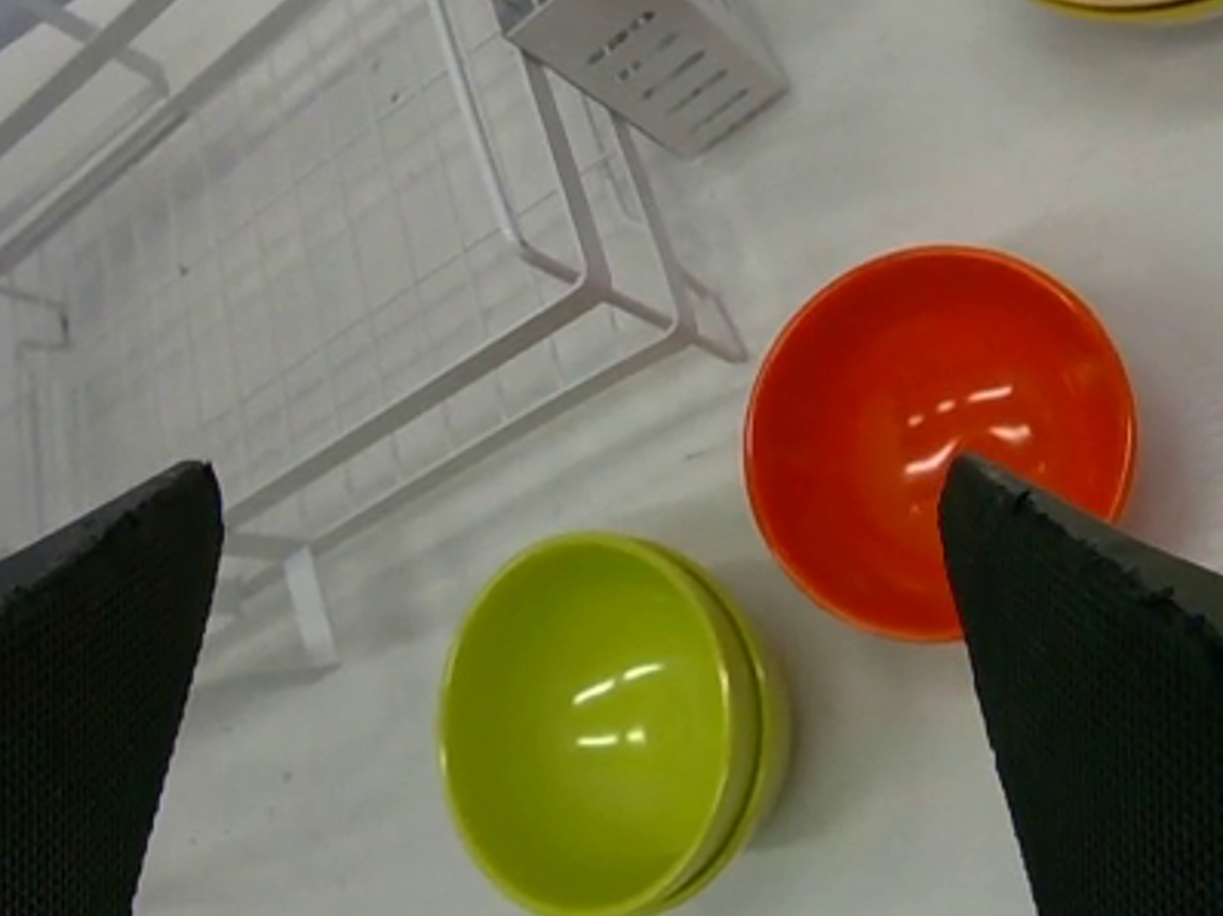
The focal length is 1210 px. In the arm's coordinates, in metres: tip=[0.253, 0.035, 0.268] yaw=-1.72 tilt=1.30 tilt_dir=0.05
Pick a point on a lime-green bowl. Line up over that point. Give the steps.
Lime-green bowl: at (600, 705)
Going straight down, the gripper lands at: (1106, 625)
Offset right in the image ≈ -0.157 m
Offset up in the image ≈ -0.019 m
Image right, in the arm's axes = (cos(yaw), sin(yaw)) = (cos(-1.72), sin(-1.72)) = (-0.149, -0.989)
Image up, in the arm's axes = (-sin(yaw), cos(yaw)) = (0.989, -0.149)
Move = offset right × image right + offset up × image up = -0.157 × (-0.149, -0.989) + (-0.019) × (0.989, -0.149) = (0.005, 0.158) m
New position = tip + move = (0.253, 0.035) + (0.005, 0.158) = (0.258, 0.193) m
Length of the move = √(0.005² + 0.158²) = 0.158 m
Already lined up (within 0.02 m)? 0.158 ≥ 0.02, so no
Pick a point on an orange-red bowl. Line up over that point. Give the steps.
Orange-red bowl: at (926, 358)
Going straight down, the gripper lands at: (1106, 625)
Offset right in the image ≈ -0.033 m
Offset up in the image ≈ 0.079 m
Image right, in the arm's axes = (cos(yaw), sin(yaw)) = (cos(-1.72), sin(-1.72)) = (-0.149, -0.989)
Image up, in the arm's axes = (-sin(yaw), cos(yaw)) = (0.989, -0.149)
Move = offset right × image right + offset up × image up = -0.033 × (-0.149, -0.989) + 0.079 × (0.989, -0.149) = (0.083, 0.021) m
New position = tip + move = (0.253, 0.035) + (0.083, 0.021) = (0.336, 0.056) m
Length of the move = √(0.083² + 0.021²) = 0.086 m
Already lined up (within 0.02 m)? 0.086 ≥ 0.02, so no
